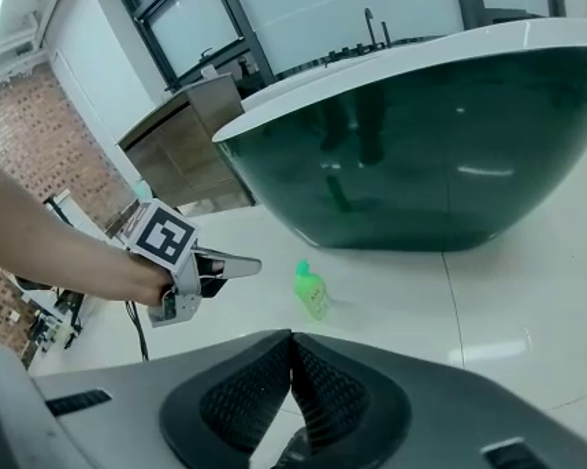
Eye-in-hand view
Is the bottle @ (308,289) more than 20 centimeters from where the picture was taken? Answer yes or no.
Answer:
Yes
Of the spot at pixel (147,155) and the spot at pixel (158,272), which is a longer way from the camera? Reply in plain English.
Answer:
The spot at pixel (147,155), it's more distant.
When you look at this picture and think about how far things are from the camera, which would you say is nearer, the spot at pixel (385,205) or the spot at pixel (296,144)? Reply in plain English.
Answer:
The spot at pixel (296,144) is closest.
